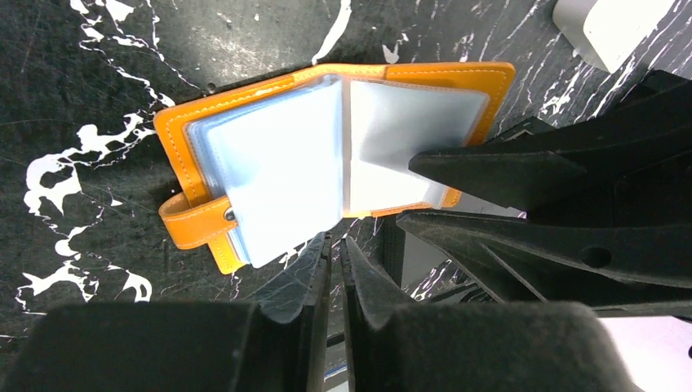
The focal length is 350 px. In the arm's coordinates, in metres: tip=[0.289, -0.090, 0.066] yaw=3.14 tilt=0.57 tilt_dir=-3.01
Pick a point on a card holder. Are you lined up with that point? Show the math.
Card holder: at (197, 212)
Going straight down, the gripper lands at: (290, 184)
Offset right in the image ~ -0.044 m
Offset up in the image ~ 0.009 m, after correcting for the viewing angle (in raw pixels, the point is below the landing spot)
Image right, in the arm's axes = (cos(yaw), sin(yaw)) = (cos(3.14), sin(3.14)) = (-1.000, 0.002)
Image up, in the arm's axes = (-sin(yaw), cos(yaw)) = (-0.002, -1.000)
Move = offset right * image right + offset up * image up = -0.044 * (-1.000, 0.002) + 0.009 * (-0.002, -1.000) = (0.044, -0.009) m
New position = tip + move = (0.289, -0.090) + (0.044, -0.009) = (0.333, -0.099) m
Distance to move = sqrt(0.044**2 + (-0.009)**2) = 0.045 m
Lined up (within 0.02 m)? 0.045 >= 0.02, so no
